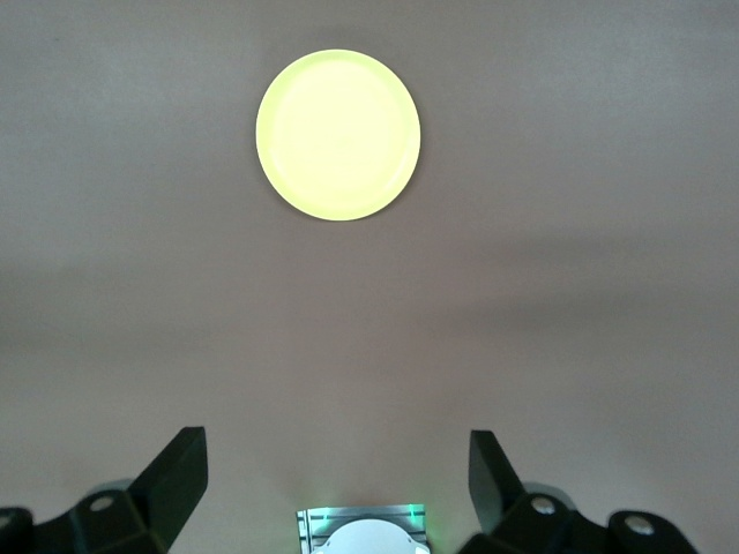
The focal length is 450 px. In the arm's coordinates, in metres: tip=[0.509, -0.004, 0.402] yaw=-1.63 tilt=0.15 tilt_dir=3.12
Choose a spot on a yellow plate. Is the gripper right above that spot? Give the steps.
Yellow plate: at (337, 120)
Going straight down, the gripper lands at: (357, 240)
Gap right in the picture ≈ -0.020 m
Gap up in the picture ≈ 0.141 m
Picture right, in the arm's axes = (cos(yaw), sin(yaw)) = (cos(-1.63), sin(-1.63)) = (-0.059, -0.998)
Picture up, in the arm's axes = (-sin(yaw), cos(yaw)) = (0.998, -0.059)
Move = gap right · picture right + gap up · picture up = -0.020 · (-0.059, -0.998) + 0.141 · (0.998, -0.059) = (0.142, 0.012) m
Target = tip + move = (0.509, -0.004) + (0.142, 0.012) = (0.651, 0.008) m
Distance to move = √(0.142² + 0.012²) = 0.143 m
Lined up (within 0.02 m)? 0.143 ≥ 0.02, so no
